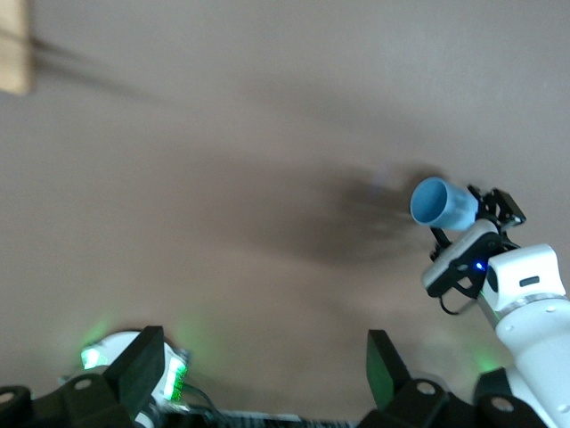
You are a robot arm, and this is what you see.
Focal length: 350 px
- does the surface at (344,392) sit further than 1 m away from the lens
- no
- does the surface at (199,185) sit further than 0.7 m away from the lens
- no
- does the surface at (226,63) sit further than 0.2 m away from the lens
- yes
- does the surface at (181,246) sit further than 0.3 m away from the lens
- yes
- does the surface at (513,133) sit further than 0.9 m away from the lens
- no
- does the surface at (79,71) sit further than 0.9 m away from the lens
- no
